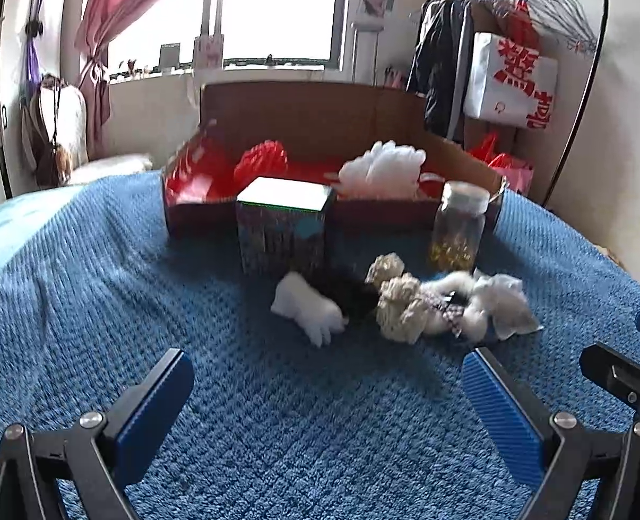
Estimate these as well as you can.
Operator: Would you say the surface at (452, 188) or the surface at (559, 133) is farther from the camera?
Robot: The surface at (559, 133).
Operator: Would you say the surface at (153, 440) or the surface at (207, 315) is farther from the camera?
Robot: The surface at (207, 315).
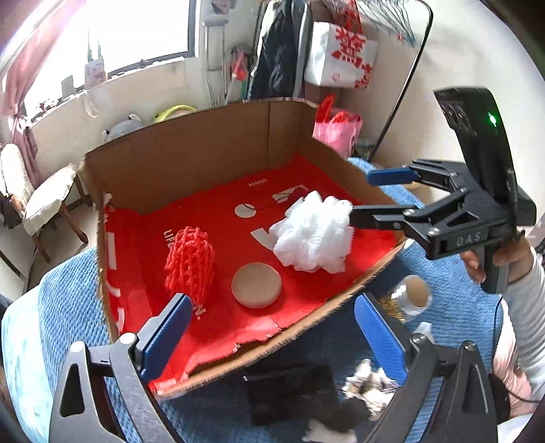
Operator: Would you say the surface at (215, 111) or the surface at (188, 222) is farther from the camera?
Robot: The surface at (188, 222).
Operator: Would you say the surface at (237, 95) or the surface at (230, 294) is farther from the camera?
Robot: The surface at (237, 95).
